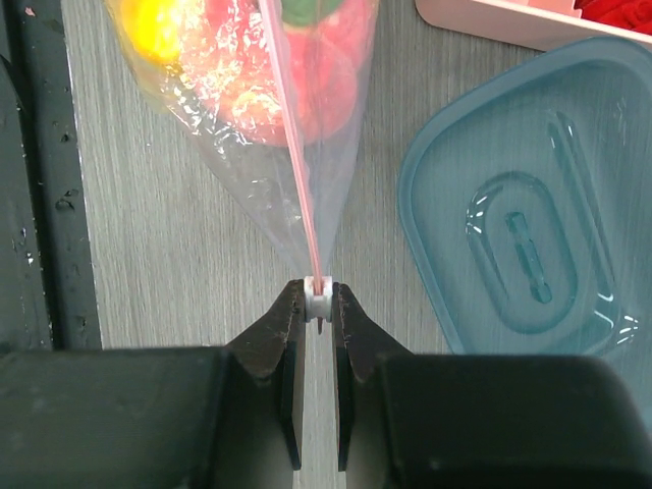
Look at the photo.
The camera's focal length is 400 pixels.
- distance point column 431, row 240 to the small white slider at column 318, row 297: 11 inches.
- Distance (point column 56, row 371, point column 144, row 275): 14 inches.
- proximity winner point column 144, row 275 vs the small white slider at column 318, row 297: The small white slider at column 318, row 297.
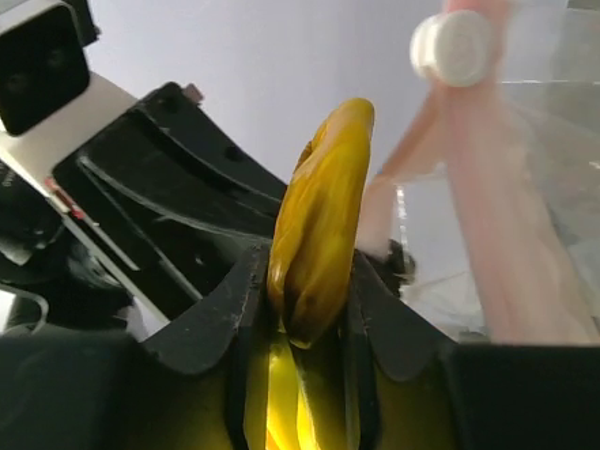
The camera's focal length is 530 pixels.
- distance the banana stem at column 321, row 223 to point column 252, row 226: 3 inches.
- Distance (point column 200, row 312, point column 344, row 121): 2 inches.
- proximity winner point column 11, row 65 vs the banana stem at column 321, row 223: The banana stem at column 321, row 223.
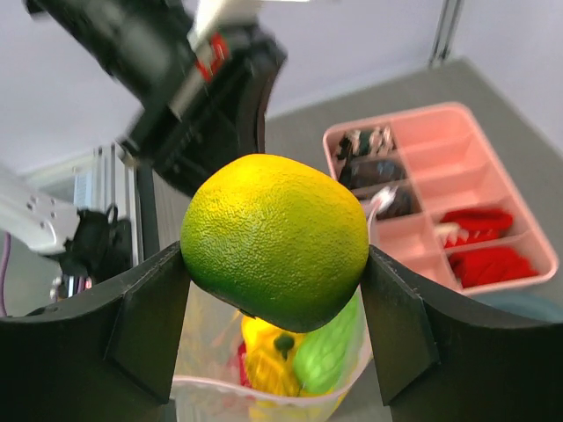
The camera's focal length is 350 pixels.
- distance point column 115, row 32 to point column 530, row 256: 19 inches.
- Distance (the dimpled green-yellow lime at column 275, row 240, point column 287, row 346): 9 inches.
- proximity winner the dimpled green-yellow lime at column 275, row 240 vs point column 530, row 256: The dimpled green-yellow lime at column 275, row 240.
